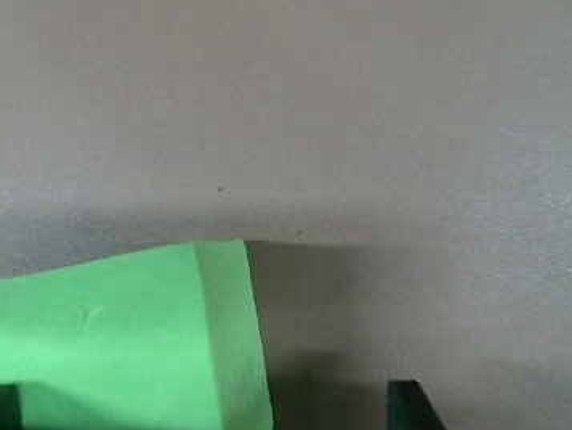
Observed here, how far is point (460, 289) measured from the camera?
0.617ft

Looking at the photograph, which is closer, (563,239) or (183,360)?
(183,360)

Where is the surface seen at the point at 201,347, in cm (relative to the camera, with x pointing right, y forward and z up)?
(-1.9, 13.9, -2.9)

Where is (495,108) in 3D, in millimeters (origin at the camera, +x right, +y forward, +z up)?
(63, 189, 32)

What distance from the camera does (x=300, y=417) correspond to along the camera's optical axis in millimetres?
194

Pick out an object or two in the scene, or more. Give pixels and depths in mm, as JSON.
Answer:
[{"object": "green block", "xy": [124, 389], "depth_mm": 141}]

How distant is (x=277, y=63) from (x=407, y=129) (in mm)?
47

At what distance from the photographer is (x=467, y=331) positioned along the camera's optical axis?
0.187m

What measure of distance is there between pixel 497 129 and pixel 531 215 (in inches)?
1.07

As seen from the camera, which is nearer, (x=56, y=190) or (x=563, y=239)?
(x=563, y=239)

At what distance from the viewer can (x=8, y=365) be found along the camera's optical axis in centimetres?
14.6

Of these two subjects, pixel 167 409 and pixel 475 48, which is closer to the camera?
pixel 167 409

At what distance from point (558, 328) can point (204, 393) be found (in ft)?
0.347

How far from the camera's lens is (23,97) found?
213mm

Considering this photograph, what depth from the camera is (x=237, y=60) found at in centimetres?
20.1

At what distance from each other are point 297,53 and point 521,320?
0.105 metres

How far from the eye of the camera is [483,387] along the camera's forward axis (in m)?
0.186

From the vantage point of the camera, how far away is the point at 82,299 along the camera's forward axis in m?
0.144
